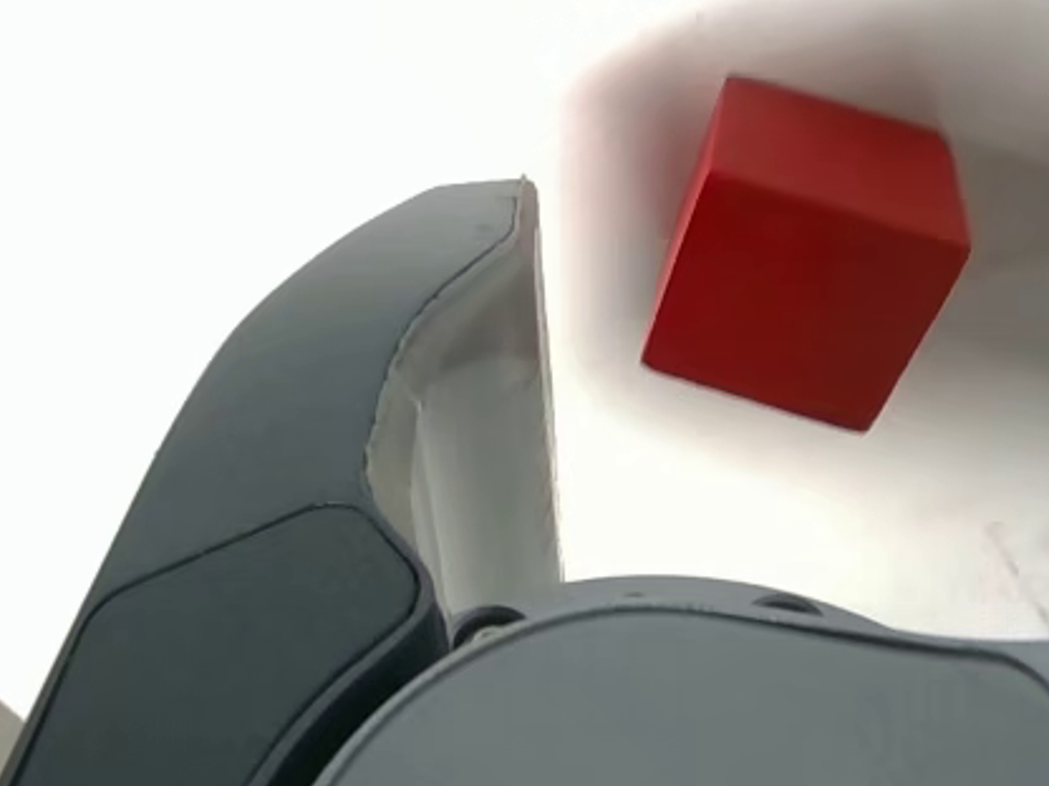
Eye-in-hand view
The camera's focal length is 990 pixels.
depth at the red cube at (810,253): 6 inches
